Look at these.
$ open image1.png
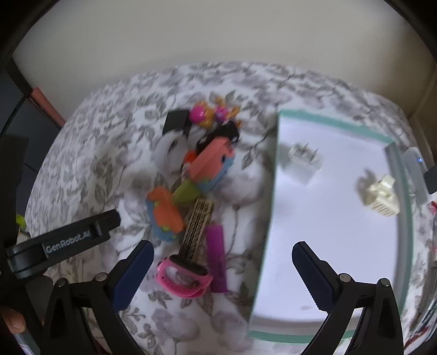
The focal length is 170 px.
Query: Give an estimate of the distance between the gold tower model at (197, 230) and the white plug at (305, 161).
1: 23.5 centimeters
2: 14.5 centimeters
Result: 2
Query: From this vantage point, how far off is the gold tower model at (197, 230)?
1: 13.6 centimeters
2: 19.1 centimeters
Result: 2
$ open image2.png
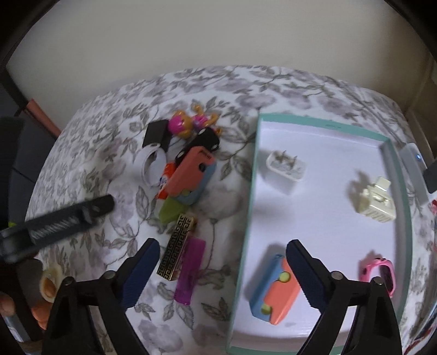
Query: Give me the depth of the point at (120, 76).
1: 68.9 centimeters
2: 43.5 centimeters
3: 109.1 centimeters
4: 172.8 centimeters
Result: 2
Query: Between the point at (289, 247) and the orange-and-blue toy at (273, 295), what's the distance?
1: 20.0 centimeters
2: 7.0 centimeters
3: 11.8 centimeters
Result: 2
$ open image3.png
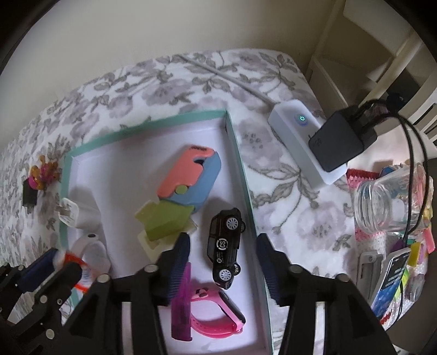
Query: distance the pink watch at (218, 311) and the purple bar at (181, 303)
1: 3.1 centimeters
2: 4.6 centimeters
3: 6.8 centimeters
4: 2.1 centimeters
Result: 2
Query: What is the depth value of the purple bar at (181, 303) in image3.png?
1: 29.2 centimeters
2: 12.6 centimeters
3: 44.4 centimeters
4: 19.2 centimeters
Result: 2
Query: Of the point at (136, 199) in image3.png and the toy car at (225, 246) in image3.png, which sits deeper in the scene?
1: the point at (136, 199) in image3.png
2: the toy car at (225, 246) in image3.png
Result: 1
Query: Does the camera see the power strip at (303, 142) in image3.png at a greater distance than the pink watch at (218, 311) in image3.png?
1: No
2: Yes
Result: 2
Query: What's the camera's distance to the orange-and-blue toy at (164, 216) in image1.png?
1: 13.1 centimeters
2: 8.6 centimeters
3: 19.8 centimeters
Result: 3
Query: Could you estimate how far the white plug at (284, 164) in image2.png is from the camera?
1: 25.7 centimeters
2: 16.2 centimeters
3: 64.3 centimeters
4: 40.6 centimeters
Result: 2
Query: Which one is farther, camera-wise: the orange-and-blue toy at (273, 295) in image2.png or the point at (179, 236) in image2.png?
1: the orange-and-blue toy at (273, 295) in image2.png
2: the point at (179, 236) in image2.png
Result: 2
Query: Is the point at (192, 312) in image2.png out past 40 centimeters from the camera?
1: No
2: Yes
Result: 1
